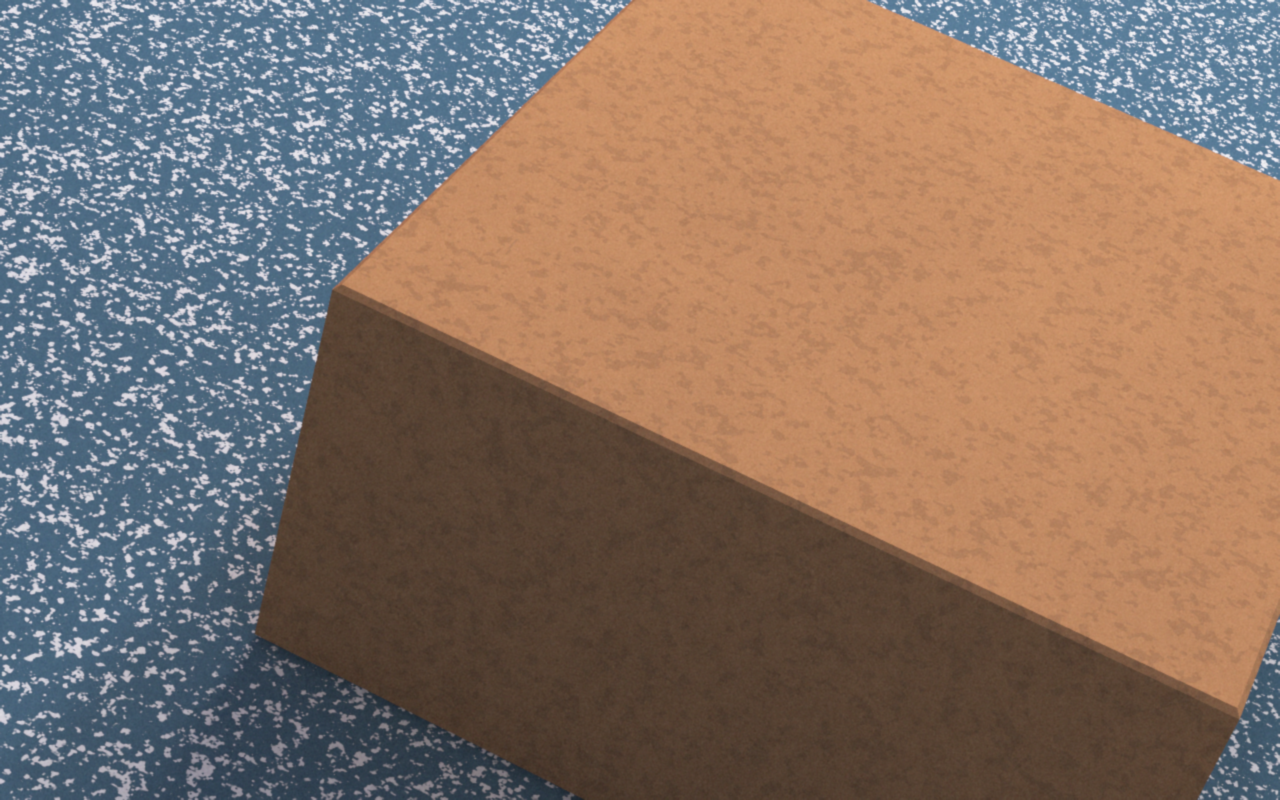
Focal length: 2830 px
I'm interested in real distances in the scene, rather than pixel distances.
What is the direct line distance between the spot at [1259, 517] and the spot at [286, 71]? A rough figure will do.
21 cm
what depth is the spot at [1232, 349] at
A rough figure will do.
40 cm
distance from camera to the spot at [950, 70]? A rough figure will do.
44 cm
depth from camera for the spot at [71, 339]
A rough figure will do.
43 cm
